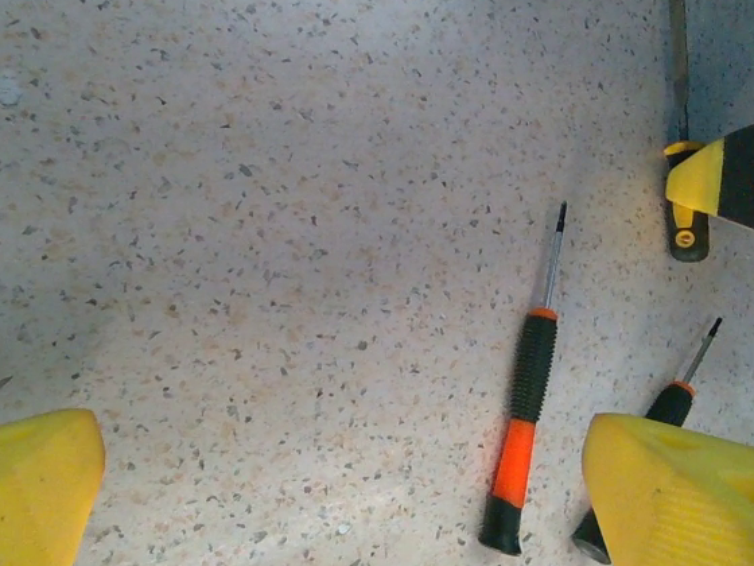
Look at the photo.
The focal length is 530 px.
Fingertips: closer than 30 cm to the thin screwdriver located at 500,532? yes
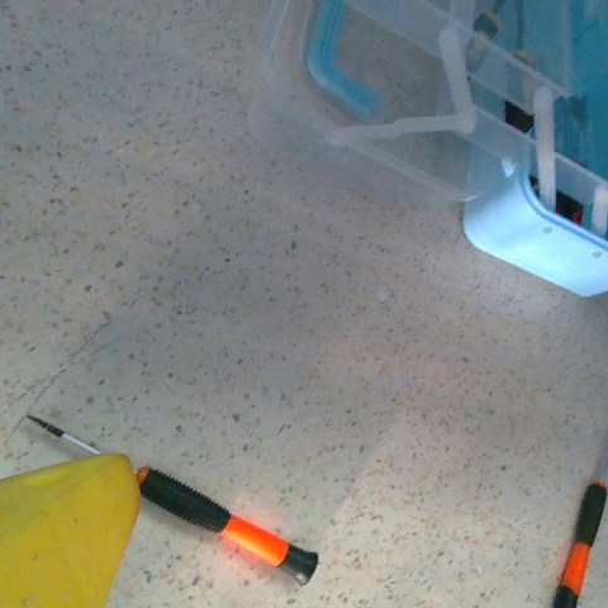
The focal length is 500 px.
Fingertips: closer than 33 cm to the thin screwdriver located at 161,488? yes
